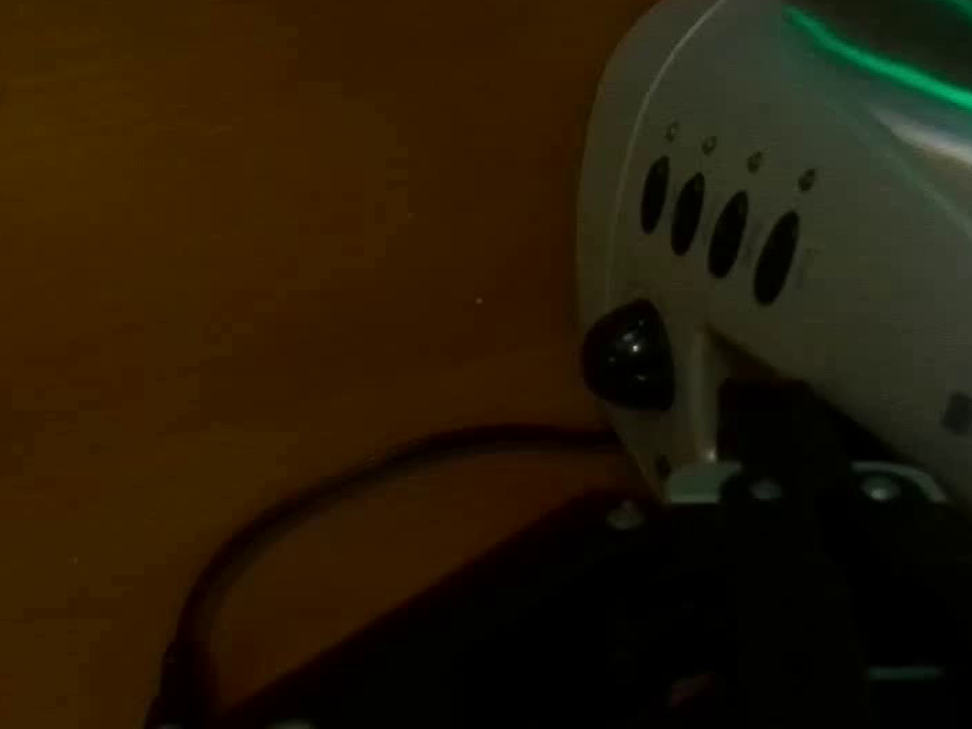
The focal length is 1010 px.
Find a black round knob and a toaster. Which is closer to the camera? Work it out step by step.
Black round knob: pixel (632, 353), depth: about 21.2 cm
Toaster: pixel (886, 313), depth: about 15.7 cm
Comparison: 15.7 < 21.2
Closer to the camera: toaster
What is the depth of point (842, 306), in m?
0.164
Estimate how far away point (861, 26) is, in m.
0.191
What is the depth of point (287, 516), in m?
0.281
